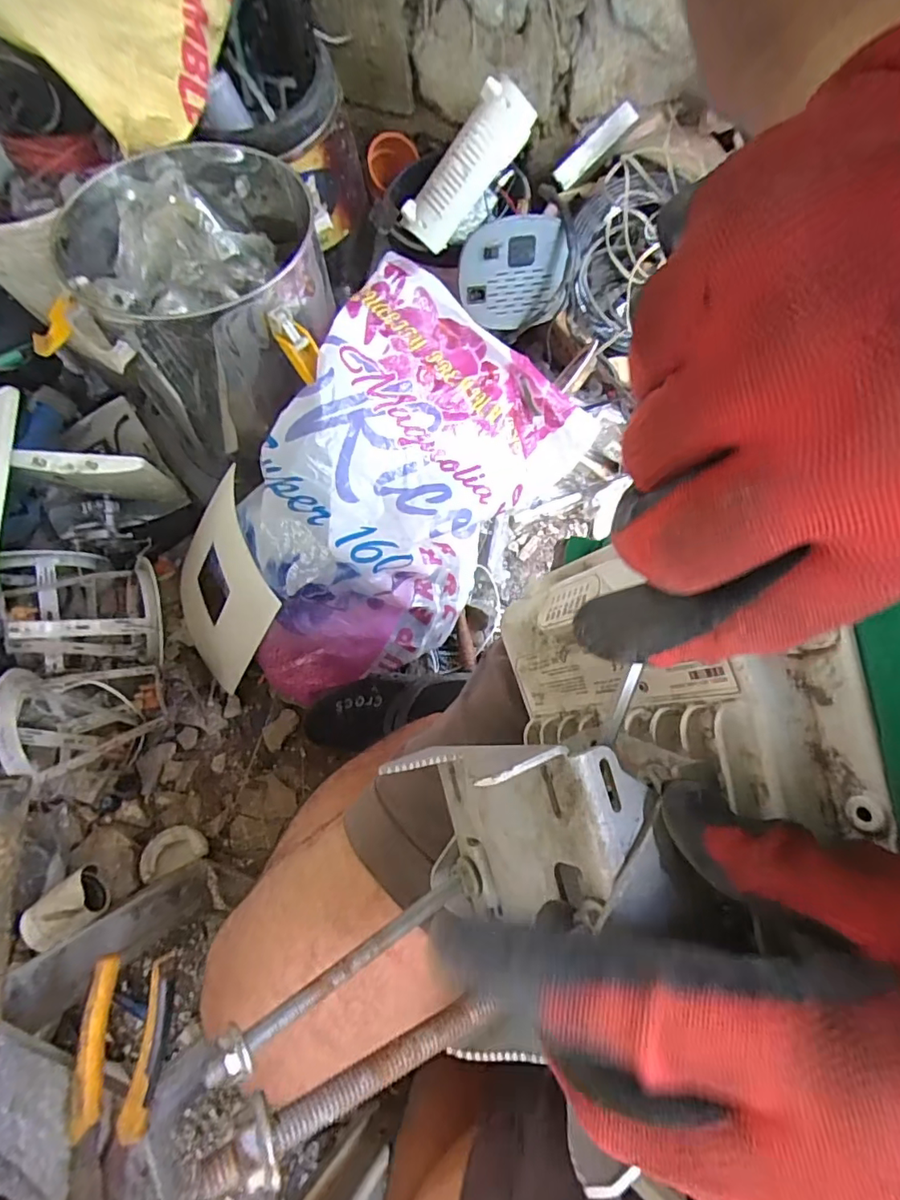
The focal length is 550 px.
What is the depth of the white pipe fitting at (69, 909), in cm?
67.4
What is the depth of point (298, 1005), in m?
0.20
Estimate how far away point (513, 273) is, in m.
0.80
